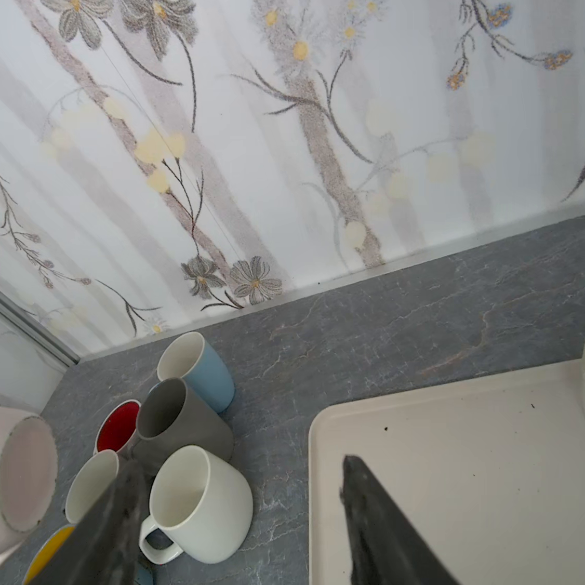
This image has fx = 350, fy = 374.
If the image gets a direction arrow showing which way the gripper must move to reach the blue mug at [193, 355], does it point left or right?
Left.
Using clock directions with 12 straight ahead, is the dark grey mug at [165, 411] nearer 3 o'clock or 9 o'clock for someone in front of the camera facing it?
3 o'clock.
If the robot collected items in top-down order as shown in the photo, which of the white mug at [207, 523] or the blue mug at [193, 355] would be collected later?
The white mug.
